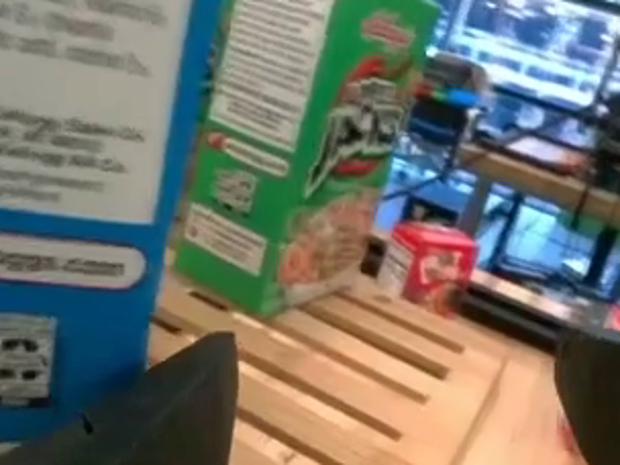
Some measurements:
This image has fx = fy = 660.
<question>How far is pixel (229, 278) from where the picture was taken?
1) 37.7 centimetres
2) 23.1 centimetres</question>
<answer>2</answer>
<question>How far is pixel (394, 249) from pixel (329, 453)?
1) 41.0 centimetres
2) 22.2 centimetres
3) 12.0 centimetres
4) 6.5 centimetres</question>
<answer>1</answer>
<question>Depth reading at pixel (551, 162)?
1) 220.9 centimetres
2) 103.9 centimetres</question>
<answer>1</answer>
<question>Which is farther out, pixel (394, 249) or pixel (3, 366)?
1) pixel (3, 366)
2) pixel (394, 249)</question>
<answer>2</answer>
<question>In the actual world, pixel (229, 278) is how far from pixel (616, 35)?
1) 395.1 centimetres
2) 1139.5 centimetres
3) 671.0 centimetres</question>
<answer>1</answer>
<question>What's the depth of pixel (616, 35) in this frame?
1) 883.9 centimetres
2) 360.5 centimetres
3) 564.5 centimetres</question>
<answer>2</answer>
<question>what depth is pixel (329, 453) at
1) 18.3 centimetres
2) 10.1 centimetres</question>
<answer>1</answer>
